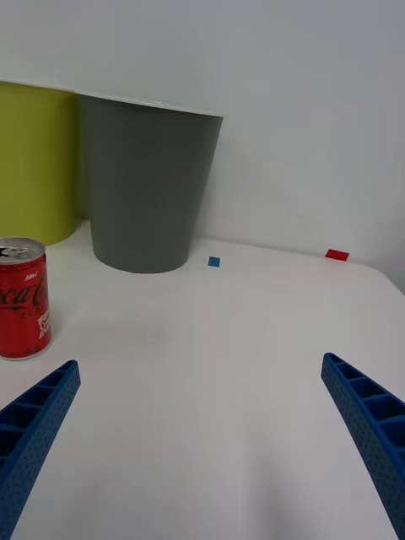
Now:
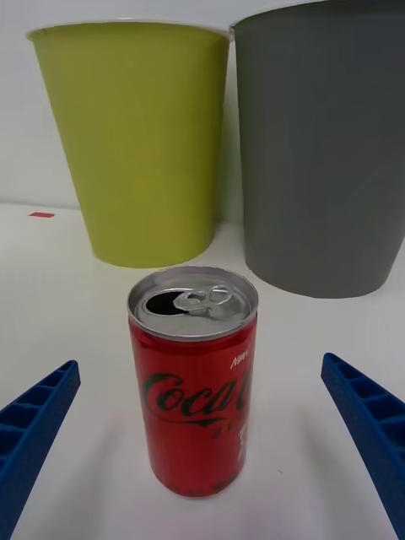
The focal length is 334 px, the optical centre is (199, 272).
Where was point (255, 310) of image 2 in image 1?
[42, 254]
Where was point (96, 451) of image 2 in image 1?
out of view
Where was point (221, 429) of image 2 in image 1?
[24, 314]
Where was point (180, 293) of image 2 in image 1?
[7, 248]
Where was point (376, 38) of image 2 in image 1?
[145, 125]
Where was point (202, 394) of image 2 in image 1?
[11, 292]
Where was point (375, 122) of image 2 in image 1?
[153, 168]
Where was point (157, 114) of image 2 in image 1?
[23, 140]
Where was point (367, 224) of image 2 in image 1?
[158, 226]
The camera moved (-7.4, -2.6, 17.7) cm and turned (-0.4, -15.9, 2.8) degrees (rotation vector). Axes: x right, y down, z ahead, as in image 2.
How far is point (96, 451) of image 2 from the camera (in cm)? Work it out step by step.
Match in image 1: out of view, so can't triangulate
Depth ≈ 18.4 cm
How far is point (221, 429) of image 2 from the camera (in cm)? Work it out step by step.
Match in image 1: (24, 314)
Lens distortion: small
Without the rotation = (24, 314) rotated by (0.4, 15.9, -2.8) degrees = (131, 313)
Parallax in y = 313 − 429 = -116 px
Pixels from centre = 313 − 272 = 41 px
Depth = (focal length × move down − pixels from centre × move ahead) ÷ parallax = (334 × (-2.6) − 41 × 17.7) ÷ (-116) = (-868.4 − 725.7) ÷ (-116) = -1594.1 ÷ (-116) = 13.7 cm
